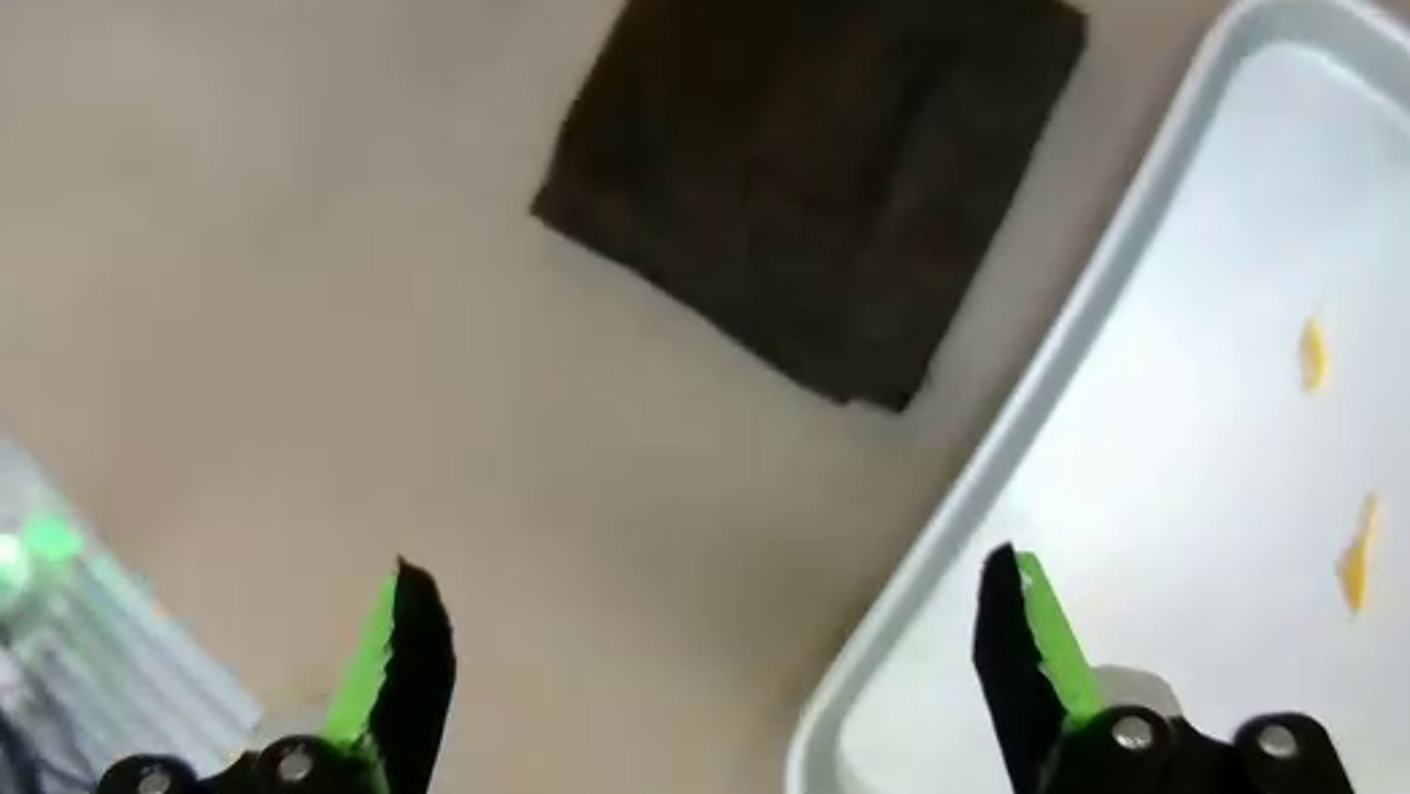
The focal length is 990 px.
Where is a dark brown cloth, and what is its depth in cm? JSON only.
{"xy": [814, 122], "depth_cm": 34.5}
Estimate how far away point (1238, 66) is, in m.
0.314
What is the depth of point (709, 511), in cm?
35.2
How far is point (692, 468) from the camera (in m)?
0.355
